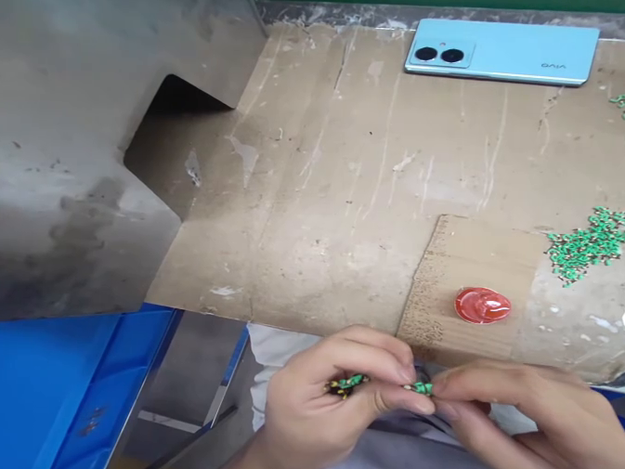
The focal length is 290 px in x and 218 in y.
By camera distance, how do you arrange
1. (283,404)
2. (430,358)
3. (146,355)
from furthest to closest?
1. (146,355)
2. (430,358)
3. (283,404)

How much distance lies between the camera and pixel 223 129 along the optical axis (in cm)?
33.0

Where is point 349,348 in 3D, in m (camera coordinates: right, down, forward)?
(0.018, 0.075, 0.135)

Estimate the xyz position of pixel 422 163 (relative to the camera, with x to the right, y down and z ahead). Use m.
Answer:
(0.102, -0.085, 0.266)

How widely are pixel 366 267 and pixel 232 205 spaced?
0.15 meters

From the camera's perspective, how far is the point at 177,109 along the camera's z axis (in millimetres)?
347

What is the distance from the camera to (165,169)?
0.33 m

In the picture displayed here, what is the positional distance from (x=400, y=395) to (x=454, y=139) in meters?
0.28

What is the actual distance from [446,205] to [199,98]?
0.29 meters

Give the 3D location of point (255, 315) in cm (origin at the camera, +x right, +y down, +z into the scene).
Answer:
(-4.9, 9.7, 25.9)

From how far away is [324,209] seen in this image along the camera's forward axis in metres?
0.27

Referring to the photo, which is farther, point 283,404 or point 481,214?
point 481,214

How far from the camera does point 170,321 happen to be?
0.52 metres

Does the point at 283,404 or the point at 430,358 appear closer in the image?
the point at 283,404

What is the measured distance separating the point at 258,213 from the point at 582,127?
1.012ft

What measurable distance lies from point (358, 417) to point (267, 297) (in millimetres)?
149

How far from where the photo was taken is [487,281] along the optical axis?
0.710 ft

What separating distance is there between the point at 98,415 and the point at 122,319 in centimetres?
22.0

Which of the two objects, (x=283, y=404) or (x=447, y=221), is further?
(x=447, y=221)

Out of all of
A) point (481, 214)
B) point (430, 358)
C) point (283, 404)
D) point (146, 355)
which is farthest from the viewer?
point (146, 355)

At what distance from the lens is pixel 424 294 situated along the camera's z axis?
0.738 ft

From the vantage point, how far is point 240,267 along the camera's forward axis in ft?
0.91

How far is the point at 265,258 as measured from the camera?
0.27 meters
